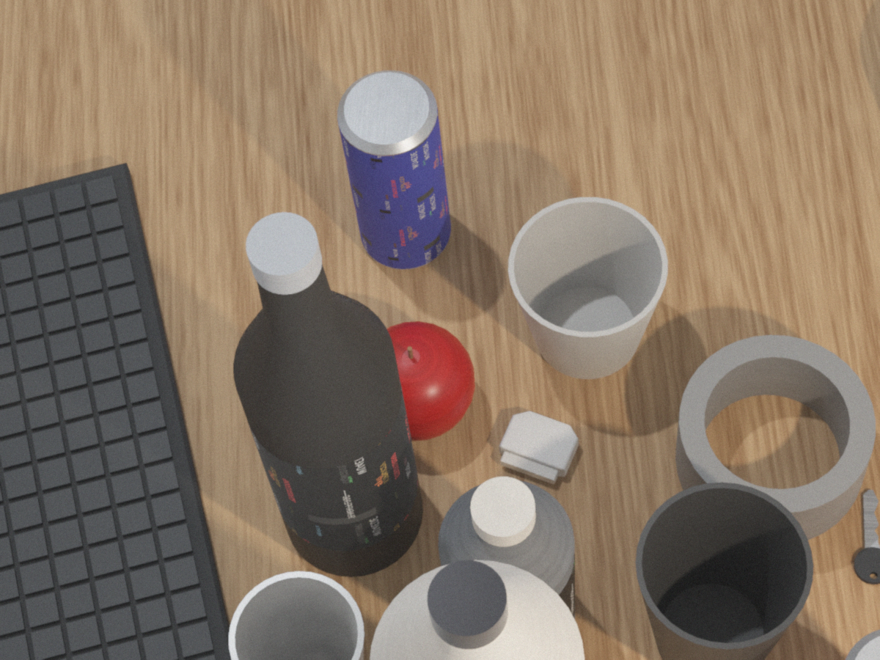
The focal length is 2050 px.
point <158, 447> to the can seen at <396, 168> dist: 205 mm
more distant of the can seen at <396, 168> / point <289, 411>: the can seen at <396, 168>
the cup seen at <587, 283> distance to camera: 1166 mm
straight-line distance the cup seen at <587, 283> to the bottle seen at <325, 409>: 282 mm
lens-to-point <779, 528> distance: 1003 mm
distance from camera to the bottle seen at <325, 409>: 927 mm
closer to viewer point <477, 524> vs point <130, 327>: point <477, 524>
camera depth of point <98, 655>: 1074 mm
